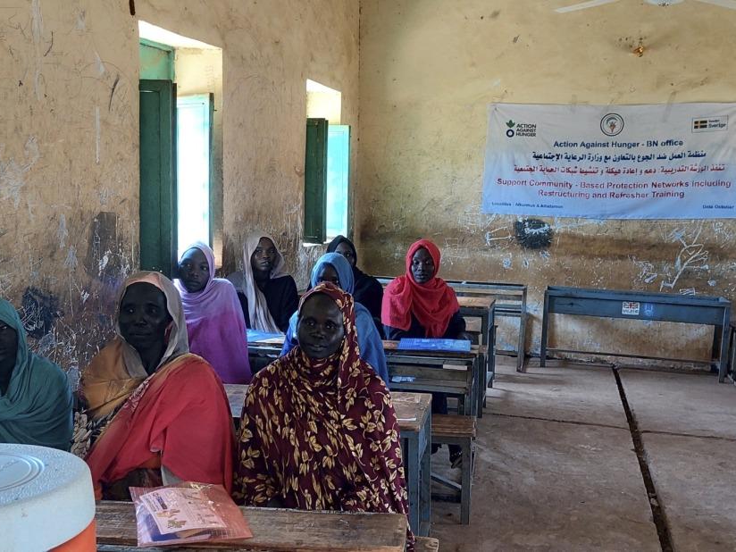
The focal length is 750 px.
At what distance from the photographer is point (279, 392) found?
7.73ft

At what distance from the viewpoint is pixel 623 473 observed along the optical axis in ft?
14.2

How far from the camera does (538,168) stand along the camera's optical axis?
756cm

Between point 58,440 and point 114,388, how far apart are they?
452 millimetres

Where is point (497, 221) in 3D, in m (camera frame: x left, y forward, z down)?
(-1.32, 7.71, -0.56)

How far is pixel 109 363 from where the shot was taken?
8.73 ft

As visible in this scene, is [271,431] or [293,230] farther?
[293,230]

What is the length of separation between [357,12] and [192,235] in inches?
152

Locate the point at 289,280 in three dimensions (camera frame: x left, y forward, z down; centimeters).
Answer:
(54, 516, 3)

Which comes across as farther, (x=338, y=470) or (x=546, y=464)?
(x=546, y=464)

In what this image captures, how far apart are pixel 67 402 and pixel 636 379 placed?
544 cm

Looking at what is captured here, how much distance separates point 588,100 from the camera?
24.0 feet

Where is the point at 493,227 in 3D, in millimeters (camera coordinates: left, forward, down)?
(-1290, 7726, -500)

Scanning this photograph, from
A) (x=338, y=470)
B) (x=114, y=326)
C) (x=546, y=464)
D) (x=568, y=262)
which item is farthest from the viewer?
(x=568, y=262)

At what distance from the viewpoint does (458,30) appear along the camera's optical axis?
750 cm

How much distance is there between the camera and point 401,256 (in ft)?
26.1

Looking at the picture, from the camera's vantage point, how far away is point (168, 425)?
7.65 ft

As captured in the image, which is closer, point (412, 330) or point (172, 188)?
point (172, 188)

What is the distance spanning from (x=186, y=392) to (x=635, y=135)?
610cm

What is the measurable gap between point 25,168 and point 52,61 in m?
0.48

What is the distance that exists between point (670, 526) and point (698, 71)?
4.90 m

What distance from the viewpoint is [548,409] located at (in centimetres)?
572

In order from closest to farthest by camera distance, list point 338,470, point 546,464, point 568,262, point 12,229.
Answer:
point 338,470 < point 12,229 < point 546,464 < point 568,262
